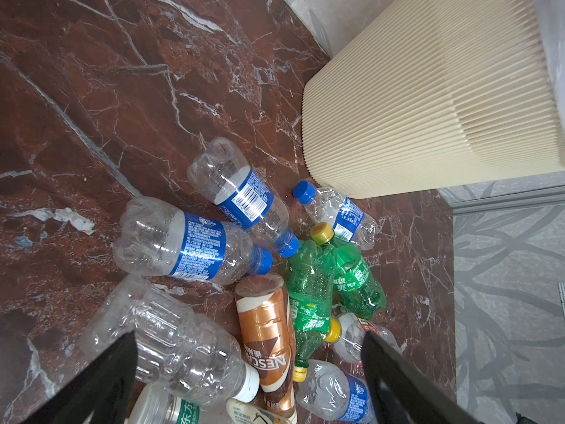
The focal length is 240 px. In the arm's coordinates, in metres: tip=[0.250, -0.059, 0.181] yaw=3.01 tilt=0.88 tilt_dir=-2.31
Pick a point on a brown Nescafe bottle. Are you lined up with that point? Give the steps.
Brown Nescafe bottle: at (265, 330)
Where the gripper would land if it went straight down: (161, 309)
Gap right in the picture ≈ 0.106 m
Gap up in the picture ≈ -0.029 m
Picture right, in the arm's axes = (cos(yaw), sin(yaw)) = (cos(3.01), sin(3.01)) = (-0.991, 0.131)
Picture up, in the arm's axes = (-sin(yaw), cos(yaw)) = (-0.131, -0.991)
Move = gap right × picture right + gap up × picture up = 0.106 × (-0.991, 0.131) + (-0.029) × (-0.131, -0.991) = (-0.101, 0.043) m
Goal = tip + move = (0.250, -0.059) + (-0.101, 0.043) = (0.149, -0.016) m
Length of the move = √((-0.101)² + 0.043²) = 0.110 m
Lined up (within 0.02 m)? 0.110 ≥ 0.02, so no
